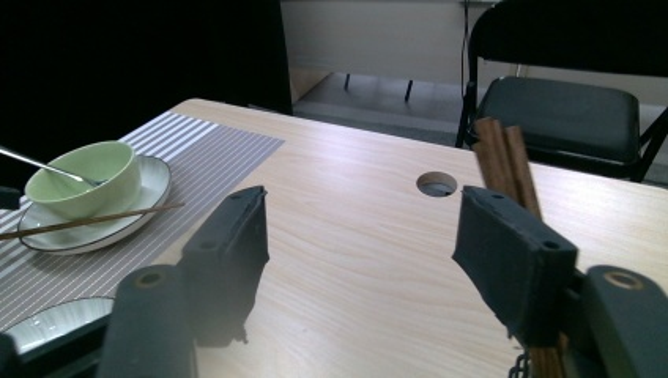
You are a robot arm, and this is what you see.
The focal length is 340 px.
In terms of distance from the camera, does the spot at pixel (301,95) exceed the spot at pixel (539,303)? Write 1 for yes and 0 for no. 1
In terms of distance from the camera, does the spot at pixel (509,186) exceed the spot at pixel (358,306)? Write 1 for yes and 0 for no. 0
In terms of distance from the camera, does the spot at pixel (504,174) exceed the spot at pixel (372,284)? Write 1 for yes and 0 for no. 0
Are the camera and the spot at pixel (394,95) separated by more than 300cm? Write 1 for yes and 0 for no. 0
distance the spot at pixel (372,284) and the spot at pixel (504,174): The spot at pixel (372,284) and the spot at pixel (504,174) sit about 20.9cm from each other.
